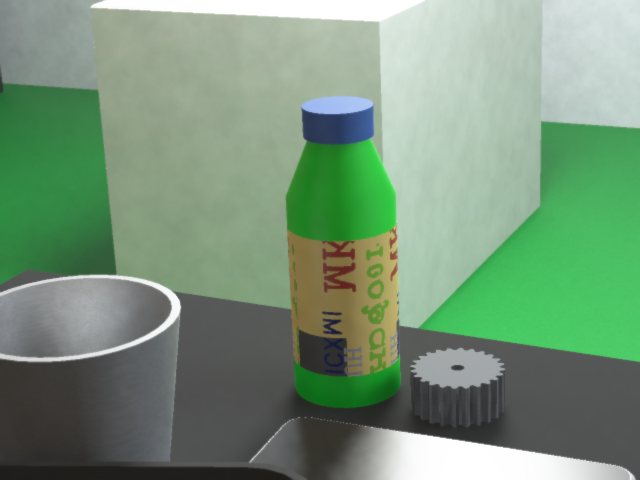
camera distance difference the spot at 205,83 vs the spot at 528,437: 152.5 cm
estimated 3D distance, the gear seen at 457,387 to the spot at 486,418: 2.0 cm
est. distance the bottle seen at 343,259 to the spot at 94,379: 14.5 cm
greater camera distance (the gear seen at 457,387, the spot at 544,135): the spot at 544,135
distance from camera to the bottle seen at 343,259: 55.7 cm
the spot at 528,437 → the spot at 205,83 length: 158.1 cm
